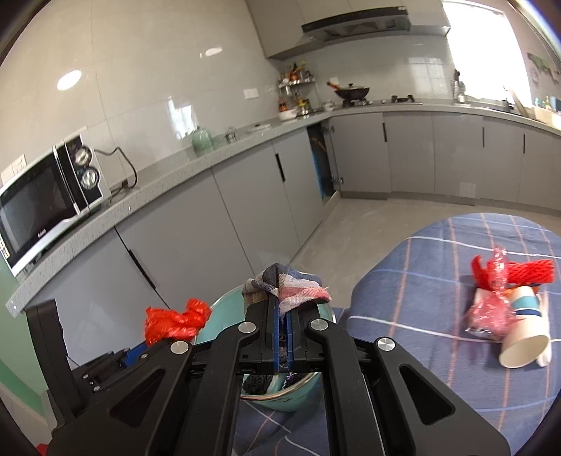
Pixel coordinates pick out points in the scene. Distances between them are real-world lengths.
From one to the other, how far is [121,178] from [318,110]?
1.82 metres

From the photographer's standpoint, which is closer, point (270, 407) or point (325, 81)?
point (270, 407)

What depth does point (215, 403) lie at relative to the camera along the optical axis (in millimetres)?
43

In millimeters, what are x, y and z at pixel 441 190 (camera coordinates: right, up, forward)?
(1310, 316, 1352)

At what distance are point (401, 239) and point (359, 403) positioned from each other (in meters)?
1.44

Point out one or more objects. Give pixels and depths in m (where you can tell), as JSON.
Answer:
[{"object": "blue checked cloth", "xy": [438, 263], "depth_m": 0.271}, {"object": "microwave", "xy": [46, 196]}, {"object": "paper cup", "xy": [526, 337]}]

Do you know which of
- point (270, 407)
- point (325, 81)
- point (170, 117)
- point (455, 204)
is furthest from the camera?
point (325, 81)

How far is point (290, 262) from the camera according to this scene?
130.6 centimetres

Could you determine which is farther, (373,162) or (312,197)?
(373,162)

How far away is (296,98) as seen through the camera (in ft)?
6.40

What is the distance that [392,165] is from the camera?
58.57 inches

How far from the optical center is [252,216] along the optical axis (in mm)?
948

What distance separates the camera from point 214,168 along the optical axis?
0.74 meters

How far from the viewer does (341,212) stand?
169.5 centimetres

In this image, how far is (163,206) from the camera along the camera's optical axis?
0.60m

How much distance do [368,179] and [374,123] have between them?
18.96 inches

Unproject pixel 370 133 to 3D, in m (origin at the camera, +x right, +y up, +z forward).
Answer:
(0.710, 0.741, 1.433)

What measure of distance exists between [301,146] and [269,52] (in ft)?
4.30
